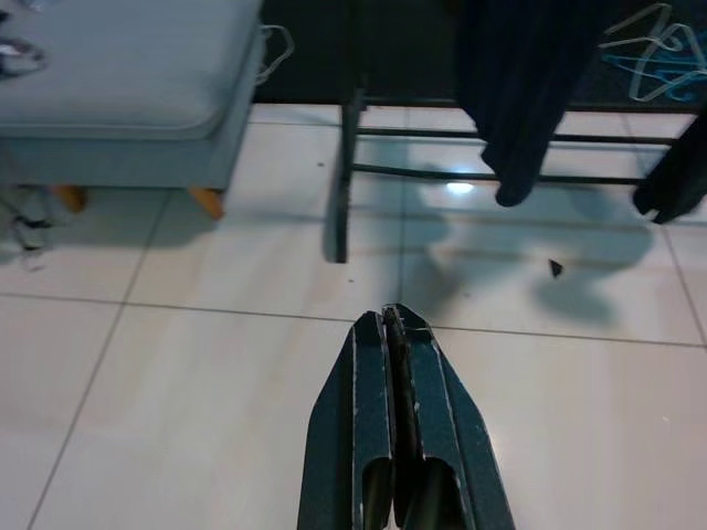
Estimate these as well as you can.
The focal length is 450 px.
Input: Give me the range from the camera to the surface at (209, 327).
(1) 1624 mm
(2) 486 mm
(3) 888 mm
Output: (3) 888 mm
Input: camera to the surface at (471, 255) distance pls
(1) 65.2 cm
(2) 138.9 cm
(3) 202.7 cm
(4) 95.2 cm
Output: (4) 95.2 cm
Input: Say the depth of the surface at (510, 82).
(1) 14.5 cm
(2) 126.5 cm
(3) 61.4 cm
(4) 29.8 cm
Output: (3) 61.4 cm
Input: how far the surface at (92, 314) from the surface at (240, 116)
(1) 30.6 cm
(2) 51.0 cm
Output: (2) 51.0 cm
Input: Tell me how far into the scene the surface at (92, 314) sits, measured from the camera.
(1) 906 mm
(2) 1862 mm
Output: (1) 906 mm
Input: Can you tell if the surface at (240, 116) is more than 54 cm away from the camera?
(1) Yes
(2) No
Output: (1) Yes
